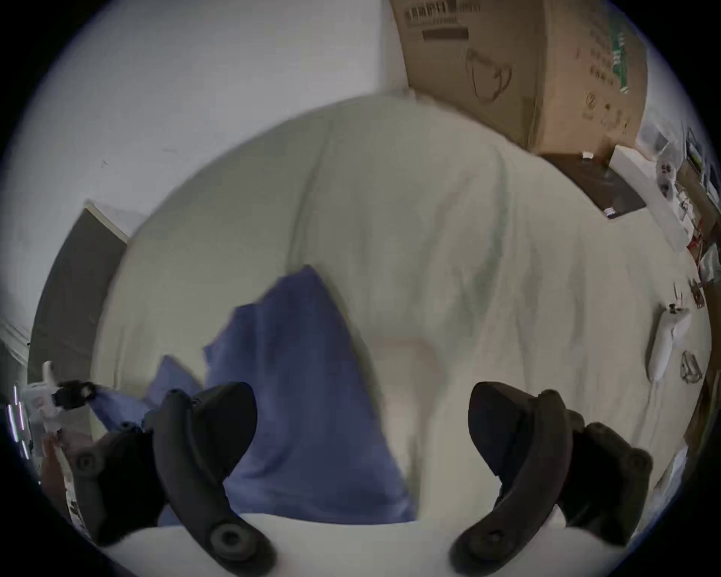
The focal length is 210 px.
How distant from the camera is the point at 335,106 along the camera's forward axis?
1.619 feet

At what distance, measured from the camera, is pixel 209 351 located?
0.194 meters

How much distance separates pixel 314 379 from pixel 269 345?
0.173 ft

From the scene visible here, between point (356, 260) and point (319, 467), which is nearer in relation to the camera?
point (319, 467)

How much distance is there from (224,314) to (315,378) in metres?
0.139

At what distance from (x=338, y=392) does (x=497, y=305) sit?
0.144 m

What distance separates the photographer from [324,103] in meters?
0.553

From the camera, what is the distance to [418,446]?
11.9cm

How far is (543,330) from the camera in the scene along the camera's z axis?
5.17 inches

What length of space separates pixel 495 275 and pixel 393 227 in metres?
0.110

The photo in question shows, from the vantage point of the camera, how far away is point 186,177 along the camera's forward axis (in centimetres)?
61.2

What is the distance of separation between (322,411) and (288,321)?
0.084m

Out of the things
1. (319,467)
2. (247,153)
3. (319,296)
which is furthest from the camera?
(247,153)

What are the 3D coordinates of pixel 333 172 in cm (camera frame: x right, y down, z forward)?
(-4.0, -17.2, 28.6)

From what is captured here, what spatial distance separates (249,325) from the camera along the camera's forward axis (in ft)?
0.618

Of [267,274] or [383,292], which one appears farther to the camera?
[267,274]

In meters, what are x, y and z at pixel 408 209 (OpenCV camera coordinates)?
(0.052, -0.086, 0.218)

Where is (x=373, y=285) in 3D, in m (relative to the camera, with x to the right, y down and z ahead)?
(0.012, -0.003, 0.185)

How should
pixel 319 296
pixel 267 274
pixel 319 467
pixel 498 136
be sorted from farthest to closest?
1. pixel 498 136
2. pixel 267 274
3. pixel 319 296
4. pixel 319 467

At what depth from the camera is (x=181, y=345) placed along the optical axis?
0.210 m

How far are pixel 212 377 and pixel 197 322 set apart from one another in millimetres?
83

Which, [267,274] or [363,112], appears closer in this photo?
[267,274]

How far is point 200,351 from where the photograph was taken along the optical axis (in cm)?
19.8
